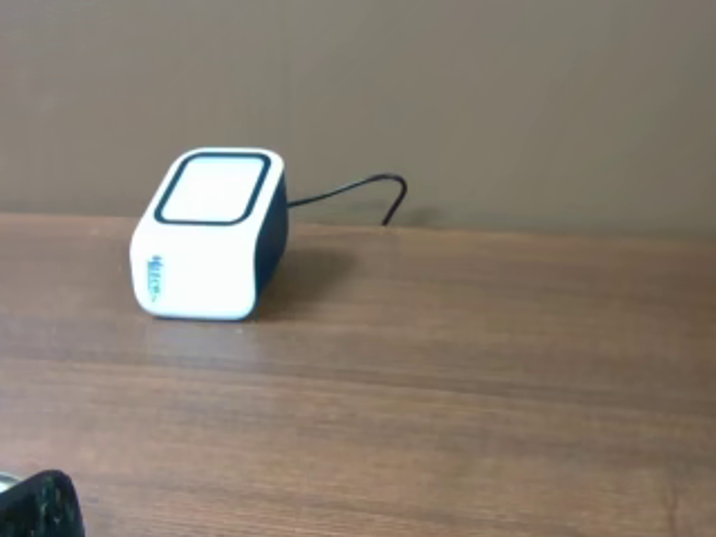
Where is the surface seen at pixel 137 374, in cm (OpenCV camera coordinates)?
(-13.6, 6.6, 47.1)

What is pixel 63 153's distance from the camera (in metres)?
0.714

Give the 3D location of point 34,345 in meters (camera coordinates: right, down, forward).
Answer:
(-0.215, 0.051, 0.512)

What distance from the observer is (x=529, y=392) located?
422 millimetres

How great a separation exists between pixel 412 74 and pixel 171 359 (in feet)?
0.984

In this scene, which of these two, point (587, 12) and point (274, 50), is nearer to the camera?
point (587, 12)

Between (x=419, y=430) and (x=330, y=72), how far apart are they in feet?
1.120

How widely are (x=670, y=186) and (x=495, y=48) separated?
190 millimetres

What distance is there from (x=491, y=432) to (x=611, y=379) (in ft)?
0.293

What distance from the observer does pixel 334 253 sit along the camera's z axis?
610 millimetres

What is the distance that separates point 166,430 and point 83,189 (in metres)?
0.384

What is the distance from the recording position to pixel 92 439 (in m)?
0.418

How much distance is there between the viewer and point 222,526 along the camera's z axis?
1.152ft

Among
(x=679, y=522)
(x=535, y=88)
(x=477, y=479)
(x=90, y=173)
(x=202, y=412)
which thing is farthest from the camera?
(x=90, y=173)

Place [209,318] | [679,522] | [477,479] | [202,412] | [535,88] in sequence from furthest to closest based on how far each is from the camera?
[535,88] → [209,318] → [202,412] → [477,479] → [679,522]

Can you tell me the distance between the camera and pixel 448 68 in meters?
0.594

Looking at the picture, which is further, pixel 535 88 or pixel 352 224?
pixel 352 224

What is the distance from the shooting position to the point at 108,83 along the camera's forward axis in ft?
2.206

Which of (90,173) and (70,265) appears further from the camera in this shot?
(90,173)

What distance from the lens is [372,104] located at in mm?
623

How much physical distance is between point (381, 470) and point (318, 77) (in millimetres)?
367

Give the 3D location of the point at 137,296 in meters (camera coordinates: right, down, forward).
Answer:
(-0.152, 0.019, 0.528)

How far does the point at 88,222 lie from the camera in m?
0.705
